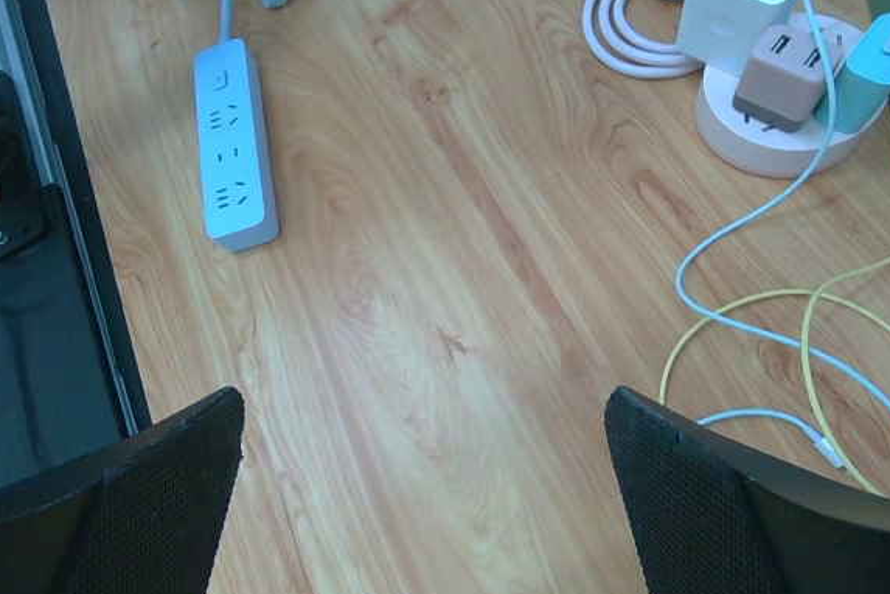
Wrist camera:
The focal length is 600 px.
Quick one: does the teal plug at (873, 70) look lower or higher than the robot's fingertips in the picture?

In the picture, the teal plug at (873, 70) appears higher than the robot's fingertips.

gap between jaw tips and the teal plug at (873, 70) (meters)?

It measures 0.31 m.

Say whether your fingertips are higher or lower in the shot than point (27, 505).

In the shot, the fingertips appear higher than point (27, 505).

